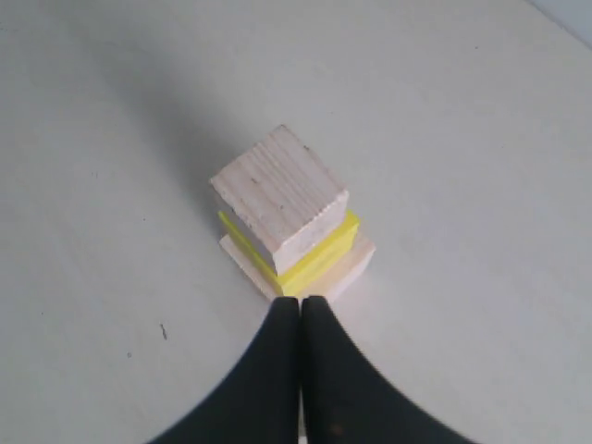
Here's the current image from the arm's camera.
| dist the surface at (559, 300) to the surface at (508, 250) (cm) | 5 |
| dist the surface at (174, 175) to the surface at (471, 225) (cm) | 27 |
| dist the surface at (493, 341) to the surface at (273, 410) (cm) | 35 |
| the surface at (294, 291) camera range (cm) | 29 |
| the surface at (559, 300) depth value (cm) | 37 |
